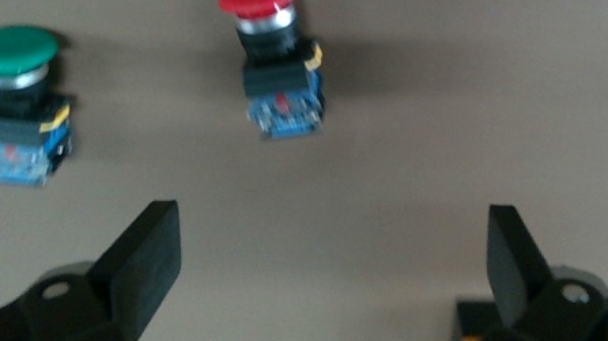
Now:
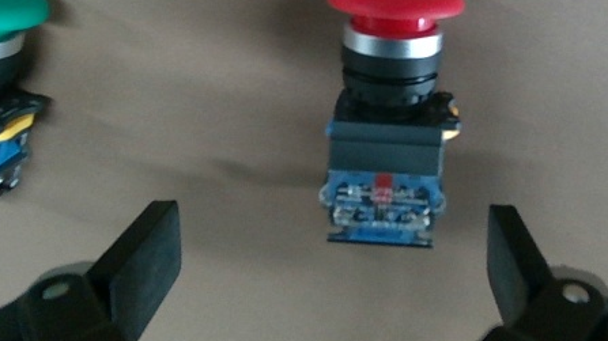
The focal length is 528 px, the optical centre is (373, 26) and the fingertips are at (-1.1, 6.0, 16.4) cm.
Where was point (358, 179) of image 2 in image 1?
[266, 102]
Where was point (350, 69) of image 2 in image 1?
[244, 43]
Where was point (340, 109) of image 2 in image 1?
[246, 65]
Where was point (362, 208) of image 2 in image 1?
[274, 119]
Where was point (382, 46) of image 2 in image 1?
[257, 26]
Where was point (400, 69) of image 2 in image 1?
[271, 38]
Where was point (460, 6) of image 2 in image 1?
out of view
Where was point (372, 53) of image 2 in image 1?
[252, 32]
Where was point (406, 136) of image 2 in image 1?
[286, 72]
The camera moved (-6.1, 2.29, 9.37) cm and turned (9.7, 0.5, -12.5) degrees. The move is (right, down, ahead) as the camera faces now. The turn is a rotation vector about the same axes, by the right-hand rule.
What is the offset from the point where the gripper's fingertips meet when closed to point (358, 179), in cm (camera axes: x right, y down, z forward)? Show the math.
Same point in image 1: (266, 102)
Lens distortion: small
Without the rotation = (266, 102) rotated by (-9.7, -0.5, 12.5) degrees = (233, 169)
Parallax in x = 233 - 358 = -125 px
Pixels from centre = 233 - 373 = -140 px
Depth = (focal length * move right - pixels from centre * move ahead) / parallax = (528 * (-6.1) - (-140) * 9.37) / (-125) = (-3220.8 - (-1311.8)) / (-125) = -1909 / (-125) = 15.3 cm
Right of the camera = (x - centre x) * depth / focal length = (358 - 373) * 15.3 / 528 = -0.4 cm
Down from the camera = (y - centre y) * depth / focal length = (179 - 26) * 15.3 / 528 = 4.4 cm
Offset = (right, down, depth) - fingertips = (-0.4, 4.4, 15.3) - (-1.1, 6.0, 16.4) = (0.7, -1.6, -1.1) cm
Would closing now pinch that exact spot? maybe
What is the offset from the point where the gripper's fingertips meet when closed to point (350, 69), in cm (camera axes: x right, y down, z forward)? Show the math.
Same point in image 1: (244, 43)
Lens distortion: small
Without the rotation = (244, 43) rotated by (-9.7, -0.5, 12.5) degrees = (227, 104)
Parallax in x = 227 - 350 = -123 px
Pixels from centre = 227 - 373 = -146 px
Depth = (focal length * move right - pixels from centre * move ahead) / parallax = (528 * (-6.1) - (-146) * 9.37) / (-123) = (-3220.8 - (-1368.02)) / (-123) = -1852.78 / (-123) = 15.1 cm
Right of the camera = (x - centre x) * depth / focal length = (350 - 373) * 15.1 / 528 = -0.7 cm
Down from the camera = (y - centre y) * depth / focal length = (69 - 26) * 15.1 / 528 = 1.2 cm
Offset = (right, down, depth) - fingertips = (-0.7, 1.2, 15.1) - (-1.1, 6.0, 16.4) = (0.4, -4.8, -1.3) cm
Would closing now pinch that exact spot? no
